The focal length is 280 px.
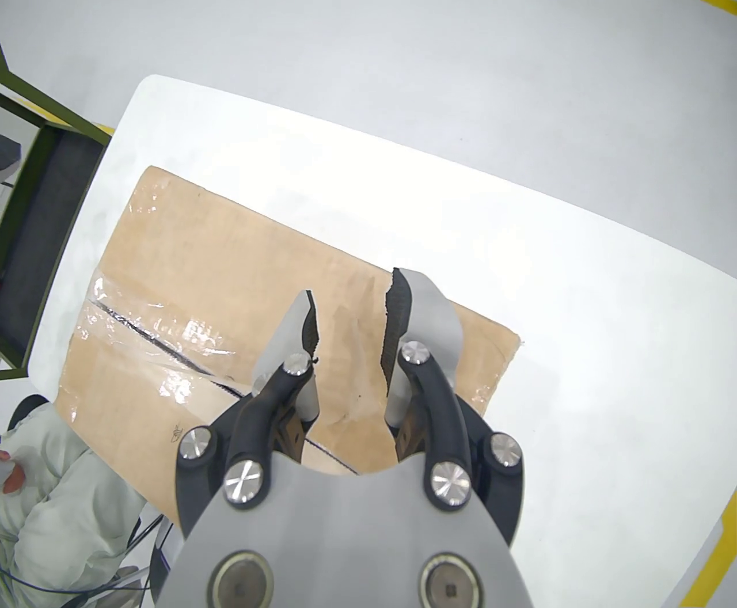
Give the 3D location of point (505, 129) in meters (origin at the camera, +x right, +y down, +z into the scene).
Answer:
(0.514, -0.565, 0.913)

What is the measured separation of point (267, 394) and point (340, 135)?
370 mm

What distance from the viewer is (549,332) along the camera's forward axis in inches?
11.74

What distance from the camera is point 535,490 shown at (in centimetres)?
29.0

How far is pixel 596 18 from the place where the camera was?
2.887 feet

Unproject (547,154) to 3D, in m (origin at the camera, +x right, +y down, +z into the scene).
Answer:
(0.643, -0.467, 0.878)

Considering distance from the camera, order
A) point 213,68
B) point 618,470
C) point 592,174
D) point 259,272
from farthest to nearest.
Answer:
point 213,68 > point 592,174 > point 618,470 > point 259,272

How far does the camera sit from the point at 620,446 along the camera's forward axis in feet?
0.898

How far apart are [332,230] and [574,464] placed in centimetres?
39.4

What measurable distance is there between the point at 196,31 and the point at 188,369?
5.865 ft

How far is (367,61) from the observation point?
3.417 ft

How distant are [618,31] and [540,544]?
158.2 centimetres

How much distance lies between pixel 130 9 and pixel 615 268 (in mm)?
2451

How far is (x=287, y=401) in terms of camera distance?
77 mm

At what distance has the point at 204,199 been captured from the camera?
204 millimetres

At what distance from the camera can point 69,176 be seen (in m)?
0.659

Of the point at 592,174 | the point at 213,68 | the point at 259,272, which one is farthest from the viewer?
the point at 213,68

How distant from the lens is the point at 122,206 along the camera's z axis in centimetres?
41.4

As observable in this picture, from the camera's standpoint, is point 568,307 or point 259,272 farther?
point 568,307

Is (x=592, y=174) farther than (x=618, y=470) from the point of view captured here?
Yes

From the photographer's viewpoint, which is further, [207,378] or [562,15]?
[562,15]

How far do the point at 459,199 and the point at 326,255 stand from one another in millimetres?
220

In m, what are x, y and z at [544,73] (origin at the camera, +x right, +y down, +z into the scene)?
(0.672, -0.782, 0.903)
